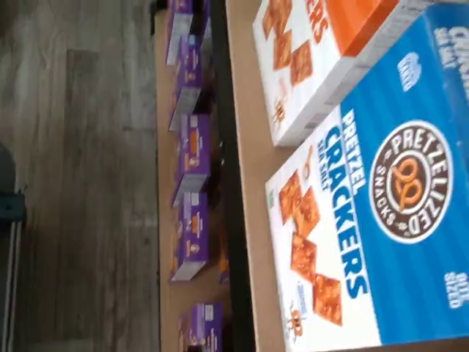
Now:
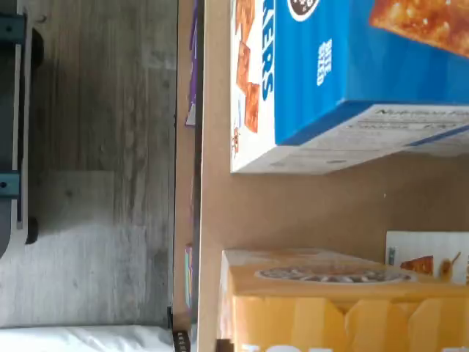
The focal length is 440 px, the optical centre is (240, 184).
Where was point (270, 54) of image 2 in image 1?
[356, 258]
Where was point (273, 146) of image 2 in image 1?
[377, 344]
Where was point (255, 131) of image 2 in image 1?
[337, 323]
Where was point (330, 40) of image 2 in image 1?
[463, 273]
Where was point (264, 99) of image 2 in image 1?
[353, 297]
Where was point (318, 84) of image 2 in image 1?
[452, 307]
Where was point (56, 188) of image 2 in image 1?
out of view
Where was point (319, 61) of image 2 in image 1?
[449, 287]
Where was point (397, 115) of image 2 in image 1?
out of view
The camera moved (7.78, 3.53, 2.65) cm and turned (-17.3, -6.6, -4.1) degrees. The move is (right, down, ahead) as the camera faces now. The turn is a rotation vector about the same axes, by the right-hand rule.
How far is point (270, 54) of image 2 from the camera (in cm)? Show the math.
In image 1: (356, 258)
Lens distortion: small
With the camera's turn undone = (356, 258) rotated by (17.3, 6.6, 4.1) degrees = (410, 135)
Parallax in x = 410 - 270 = 140 px
Pixels from centre = 410 - 240 = 170 px
Depth = (focal length * move right - pixels from centre * move ahead) / parallax = (440 * 7.78 - 170 * 2.65) / 140 = (3423.2 - 450.5) / 140 = 2972.7 / 140 = 21.2 cm
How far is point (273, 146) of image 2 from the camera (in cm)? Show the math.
In image 1: (377, 344)
Lens distortion: small
With the camera's turn undone = (377, 344) rotated by (17.3, 6.6, 4.1) degrees = (417, 219)
Parallax in x = 417 - 273 = 144 px
Pixels from centre = 417 - 240 = 177 px
Depth = (focal length * move right - pixels from centre * move ahead) / parallax = (440 * 7.78 - 177 * 2.65) / 144 = (3423.2 - 469.05) / 144 = 2954.15 / 144 = 20.5 cm
